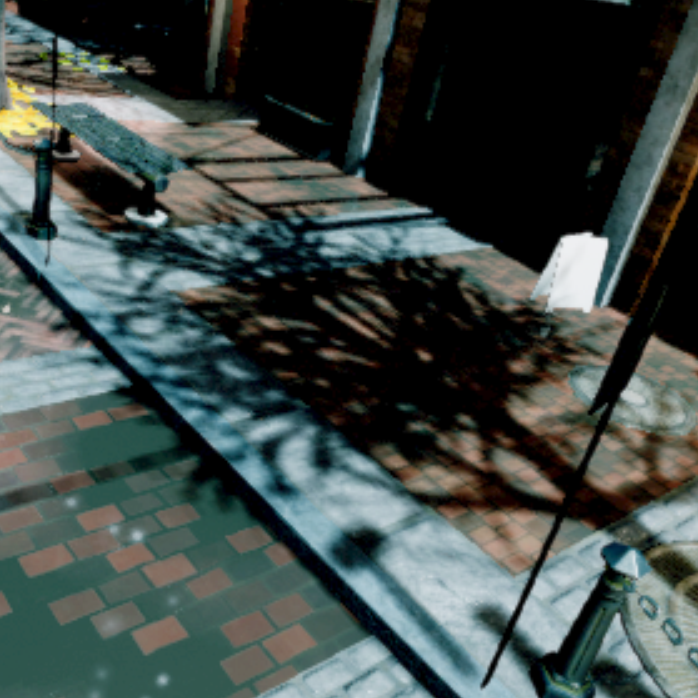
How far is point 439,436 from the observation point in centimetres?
566

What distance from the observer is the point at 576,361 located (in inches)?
288

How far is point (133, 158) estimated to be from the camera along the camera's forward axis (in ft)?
26.1

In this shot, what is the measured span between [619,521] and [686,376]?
2813 mm

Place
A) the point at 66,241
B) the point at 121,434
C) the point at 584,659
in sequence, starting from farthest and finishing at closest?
the point at 66,241
the point at 121,434
the point at 584,659

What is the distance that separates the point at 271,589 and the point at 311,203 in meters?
6.28

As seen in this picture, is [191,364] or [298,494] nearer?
[298,494]

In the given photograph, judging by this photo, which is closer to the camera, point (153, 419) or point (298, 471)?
point (298, 471)

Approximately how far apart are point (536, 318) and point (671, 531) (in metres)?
3.11

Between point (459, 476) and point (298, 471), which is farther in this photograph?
point (459, 476)

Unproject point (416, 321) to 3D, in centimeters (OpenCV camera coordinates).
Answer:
(58, -24, 731)

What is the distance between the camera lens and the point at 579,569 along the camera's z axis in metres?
4.70

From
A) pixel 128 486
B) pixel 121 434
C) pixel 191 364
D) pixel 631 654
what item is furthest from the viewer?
pixel 191 364

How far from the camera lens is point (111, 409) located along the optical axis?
5255 mm

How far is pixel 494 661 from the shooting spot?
11.9 ft

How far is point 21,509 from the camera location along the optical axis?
424 centimetres

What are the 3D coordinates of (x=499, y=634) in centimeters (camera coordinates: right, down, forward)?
(74, 145, 409)

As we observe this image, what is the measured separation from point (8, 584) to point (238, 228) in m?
5.20

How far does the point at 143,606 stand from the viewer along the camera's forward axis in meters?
3.86

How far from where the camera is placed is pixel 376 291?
772 cm

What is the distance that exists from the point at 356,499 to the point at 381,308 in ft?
9.52

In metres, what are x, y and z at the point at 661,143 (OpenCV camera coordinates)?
(2.94, -1.94, 7.93)

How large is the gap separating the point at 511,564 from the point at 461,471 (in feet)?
2.78
